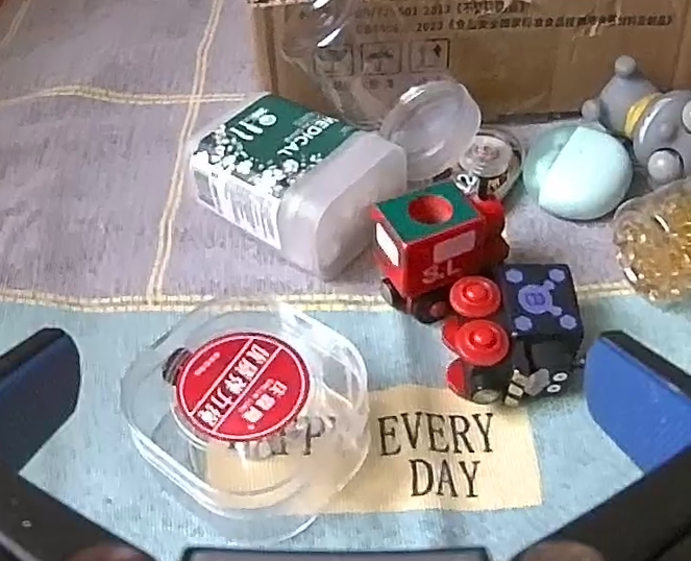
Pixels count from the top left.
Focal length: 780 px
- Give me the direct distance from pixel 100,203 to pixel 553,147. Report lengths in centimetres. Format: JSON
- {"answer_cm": 22.2}
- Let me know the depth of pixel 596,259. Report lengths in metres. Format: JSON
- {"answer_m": 0.337}
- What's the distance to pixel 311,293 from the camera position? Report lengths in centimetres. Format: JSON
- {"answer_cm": 32.7}
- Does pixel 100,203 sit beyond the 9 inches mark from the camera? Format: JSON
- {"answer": true}
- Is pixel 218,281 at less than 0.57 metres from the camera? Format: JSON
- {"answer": true}
